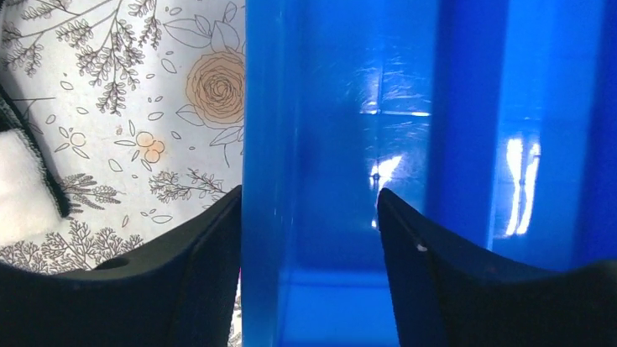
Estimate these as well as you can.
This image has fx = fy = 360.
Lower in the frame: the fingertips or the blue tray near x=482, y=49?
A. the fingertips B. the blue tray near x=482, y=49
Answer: A
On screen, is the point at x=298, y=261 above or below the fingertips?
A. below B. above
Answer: A
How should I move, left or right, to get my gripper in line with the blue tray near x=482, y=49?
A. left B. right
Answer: B
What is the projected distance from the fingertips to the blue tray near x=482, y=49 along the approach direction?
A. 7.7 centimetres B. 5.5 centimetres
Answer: A
